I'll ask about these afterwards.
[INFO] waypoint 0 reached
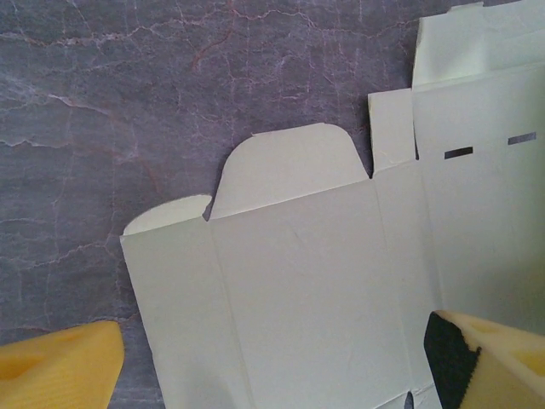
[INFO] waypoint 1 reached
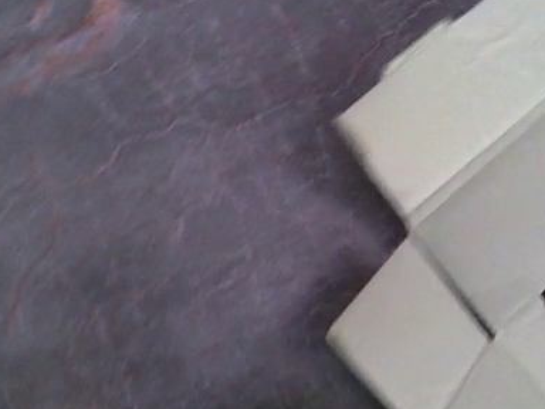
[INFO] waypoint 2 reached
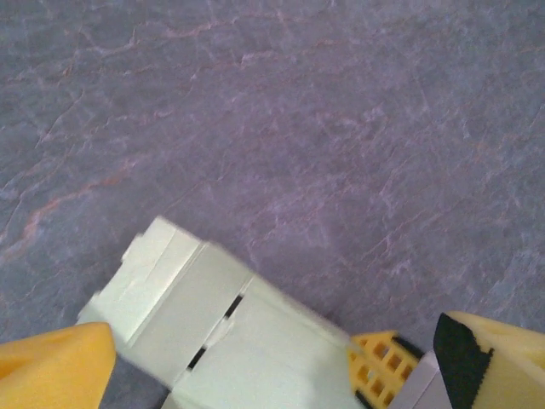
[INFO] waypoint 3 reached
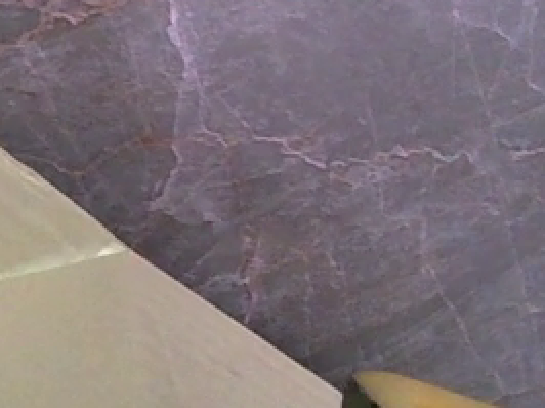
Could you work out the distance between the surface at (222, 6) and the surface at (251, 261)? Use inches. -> Roughly 2.0 in.
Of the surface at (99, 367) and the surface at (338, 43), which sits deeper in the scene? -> The surface at (338, 43).
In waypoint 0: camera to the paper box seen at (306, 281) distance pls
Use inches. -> Roughly 7.4 in.
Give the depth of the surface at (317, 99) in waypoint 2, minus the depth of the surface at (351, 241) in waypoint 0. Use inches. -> 5.0 in.
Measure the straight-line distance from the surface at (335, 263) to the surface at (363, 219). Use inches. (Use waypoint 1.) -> Roughly 0.6 in.
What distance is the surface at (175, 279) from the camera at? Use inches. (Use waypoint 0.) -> Roughly 6.4 in.
